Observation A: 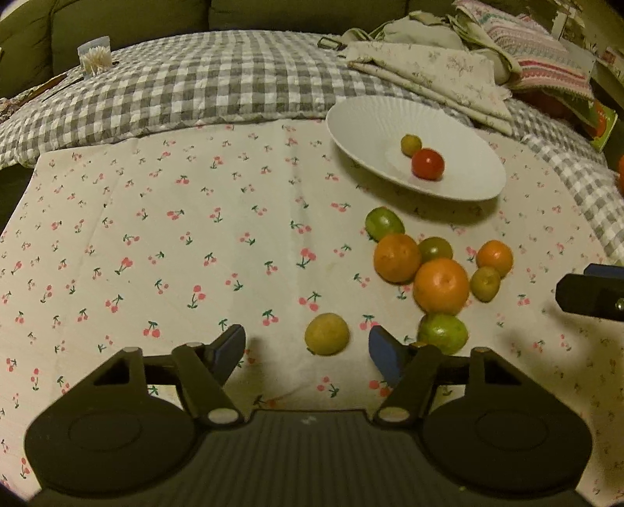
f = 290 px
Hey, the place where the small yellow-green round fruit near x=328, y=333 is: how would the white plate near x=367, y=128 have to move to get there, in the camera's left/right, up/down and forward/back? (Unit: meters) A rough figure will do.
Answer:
Left 0.06 meters, then down 0.21 meters, then back 0.15 meters.
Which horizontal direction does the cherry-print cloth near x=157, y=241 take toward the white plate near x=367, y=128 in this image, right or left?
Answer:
Right.
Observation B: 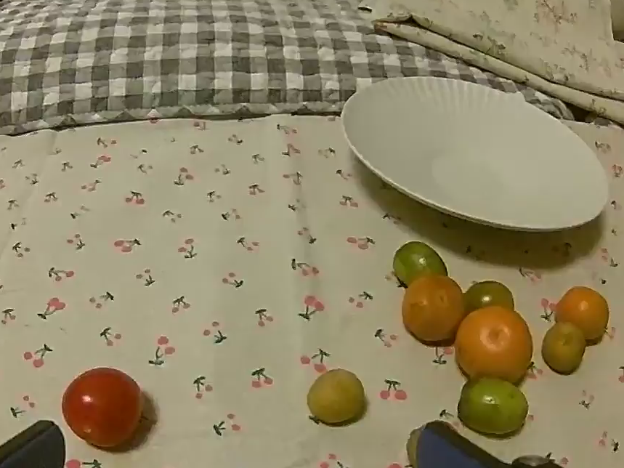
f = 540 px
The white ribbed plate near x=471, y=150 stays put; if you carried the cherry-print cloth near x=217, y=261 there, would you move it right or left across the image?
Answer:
Right.
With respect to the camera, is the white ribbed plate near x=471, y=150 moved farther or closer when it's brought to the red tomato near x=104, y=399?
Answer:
Closer.
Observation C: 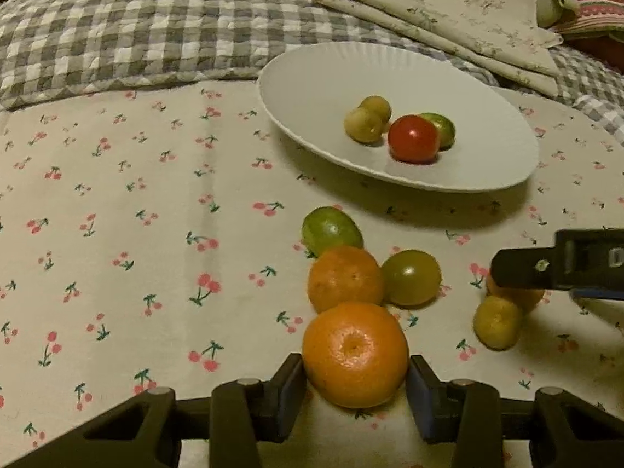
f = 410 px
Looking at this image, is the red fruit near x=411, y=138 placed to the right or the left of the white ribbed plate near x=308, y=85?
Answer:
Right.
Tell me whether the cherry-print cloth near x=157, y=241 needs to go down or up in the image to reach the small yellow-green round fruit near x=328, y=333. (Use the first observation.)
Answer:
Down.
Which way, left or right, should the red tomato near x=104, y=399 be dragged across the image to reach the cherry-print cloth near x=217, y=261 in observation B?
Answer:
Right.
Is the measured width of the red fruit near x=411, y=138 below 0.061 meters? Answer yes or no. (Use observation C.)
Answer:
Yes.
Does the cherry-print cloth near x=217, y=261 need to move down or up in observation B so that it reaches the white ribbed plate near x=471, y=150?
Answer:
Up.
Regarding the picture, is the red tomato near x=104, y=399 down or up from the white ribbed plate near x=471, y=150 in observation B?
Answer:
Down.
